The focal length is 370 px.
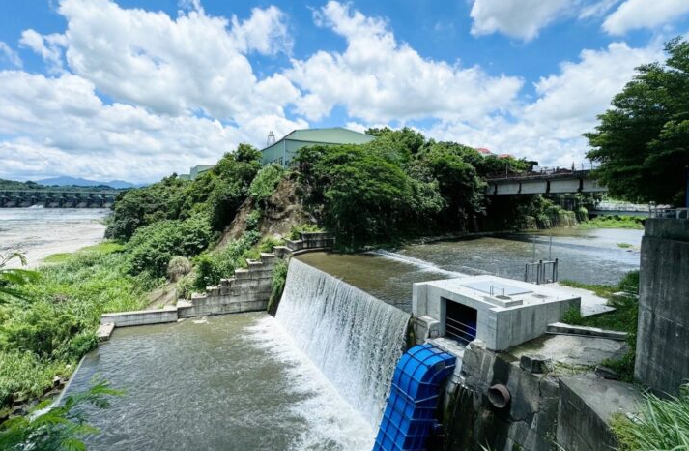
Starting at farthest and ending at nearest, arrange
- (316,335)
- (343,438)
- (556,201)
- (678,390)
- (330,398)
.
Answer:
(556,201), (316,335), (330,398), (343,438), (678,390)

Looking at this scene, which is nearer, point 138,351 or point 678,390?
point 678,390

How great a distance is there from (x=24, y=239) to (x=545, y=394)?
6741cm

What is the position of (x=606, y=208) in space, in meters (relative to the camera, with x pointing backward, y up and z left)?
(-59.14, 2.75, -41.71)

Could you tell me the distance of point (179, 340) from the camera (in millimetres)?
15518

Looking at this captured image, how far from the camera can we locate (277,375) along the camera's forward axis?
12650 millimetres

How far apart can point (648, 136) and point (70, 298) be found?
76.2ft

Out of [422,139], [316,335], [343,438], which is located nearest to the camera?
[343,438]

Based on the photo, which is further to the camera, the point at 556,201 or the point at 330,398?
the point at 556,201

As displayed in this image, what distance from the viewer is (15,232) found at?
6021cm

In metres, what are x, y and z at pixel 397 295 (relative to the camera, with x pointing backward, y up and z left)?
(-13.23, -2.50, -1.90)

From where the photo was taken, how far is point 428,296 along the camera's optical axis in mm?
9924

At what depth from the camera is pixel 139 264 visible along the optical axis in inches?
980

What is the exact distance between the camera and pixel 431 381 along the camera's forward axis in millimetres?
7991

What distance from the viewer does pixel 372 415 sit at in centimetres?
1018

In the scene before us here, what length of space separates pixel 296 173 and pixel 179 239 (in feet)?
33.4

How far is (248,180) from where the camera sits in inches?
1284

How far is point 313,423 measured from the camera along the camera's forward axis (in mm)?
10196

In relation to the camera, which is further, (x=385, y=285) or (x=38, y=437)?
(x=385, y=285)

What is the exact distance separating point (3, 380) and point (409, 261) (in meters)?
16.9

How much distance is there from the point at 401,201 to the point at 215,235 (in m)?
15.5

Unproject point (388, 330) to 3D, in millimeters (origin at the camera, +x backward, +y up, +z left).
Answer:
(-10687, -3029, -1283)

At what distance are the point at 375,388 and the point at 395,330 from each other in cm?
172
